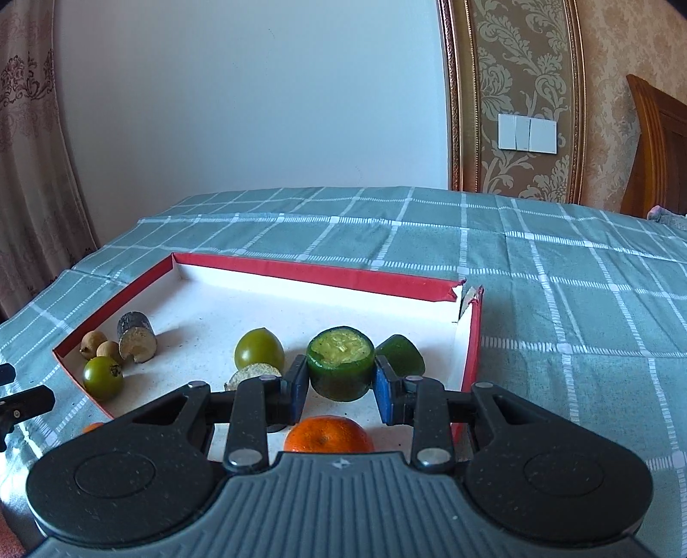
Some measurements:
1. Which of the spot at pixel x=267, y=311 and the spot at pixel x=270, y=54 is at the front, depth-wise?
The spot at pixel x=267, y=311
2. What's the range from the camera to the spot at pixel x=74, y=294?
Approx. 362 millimeters
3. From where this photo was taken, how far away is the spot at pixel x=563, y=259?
Approx. 305 millimeters
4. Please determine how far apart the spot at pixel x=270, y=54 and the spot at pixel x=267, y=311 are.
Approx. 719 millimeters
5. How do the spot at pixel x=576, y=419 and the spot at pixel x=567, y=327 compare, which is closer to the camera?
The spot at pixel x=576, y=419
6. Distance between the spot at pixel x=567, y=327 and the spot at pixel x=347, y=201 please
Approx. 398 millimeters
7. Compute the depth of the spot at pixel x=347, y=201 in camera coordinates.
Approx. 526 millimeters
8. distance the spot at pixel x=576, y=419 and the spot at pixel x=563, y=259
Approx. 222 millimeters
